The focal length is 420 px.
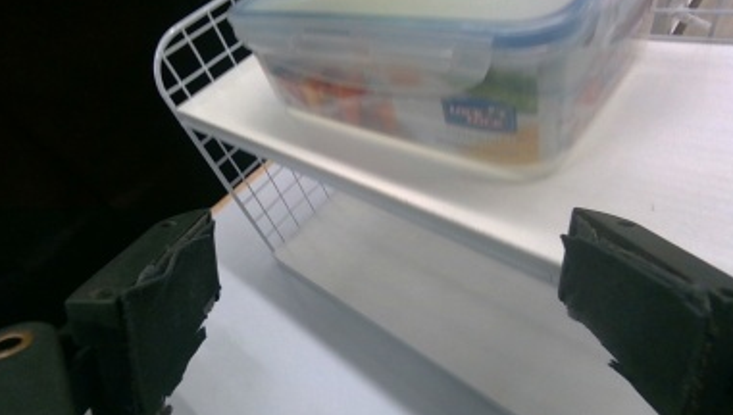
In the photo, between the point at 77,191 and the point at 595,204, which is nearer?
the point at 595,204

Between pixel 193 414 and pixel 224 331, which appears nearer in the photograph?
pixel 193 414

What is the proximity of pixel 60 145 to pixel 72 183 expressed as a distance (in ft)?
0.359

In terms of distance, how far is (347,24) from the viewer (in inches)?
6.82

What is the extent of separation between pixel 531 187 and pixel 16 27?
1.197 metres

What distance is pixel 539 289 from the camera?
340mm

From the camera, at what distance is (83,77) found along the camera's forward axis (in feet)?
3.387

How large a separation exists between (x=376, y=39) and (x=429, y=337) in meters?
0.249

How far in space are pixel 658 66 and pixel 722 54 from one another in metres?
0.026

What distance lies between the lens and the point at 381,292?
0.381 m

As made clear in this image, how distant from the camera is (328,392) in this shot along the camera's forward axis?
348 mm

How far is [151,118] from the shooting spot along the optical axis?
1.164 meters

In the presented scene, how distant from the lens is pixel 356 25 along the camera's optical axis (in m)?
0.170

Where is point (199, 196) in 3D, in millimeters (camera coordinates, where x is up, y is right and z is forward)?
(35, -548, 1349)

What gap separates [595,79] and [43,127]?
4.113 feet

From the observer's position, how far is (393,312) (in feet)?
1.195

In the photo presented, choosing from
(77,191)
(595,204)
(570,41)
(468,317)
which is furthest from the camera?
(77,191)

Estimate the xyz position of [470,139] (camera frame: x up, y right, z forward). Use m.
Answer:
(0.028, 0.043, 0.175)

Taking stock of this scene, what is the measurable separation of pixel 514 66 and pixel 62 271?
4.517ft

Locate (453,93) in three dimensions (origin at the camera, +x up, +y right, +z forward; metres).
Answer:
(0.044, 0.033, 0.160)

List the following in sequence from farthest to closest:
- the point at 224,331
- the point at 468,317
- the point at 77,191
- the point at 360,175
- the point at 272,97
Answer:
the point at 77,191 → the point at 224,331 → the point at 468,317 → the point at 272,97 → the point at 360,175

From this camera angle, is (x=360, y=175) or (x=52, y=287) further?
(x=52, y=287)

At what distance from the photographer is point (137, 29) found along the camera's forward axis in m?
1.072
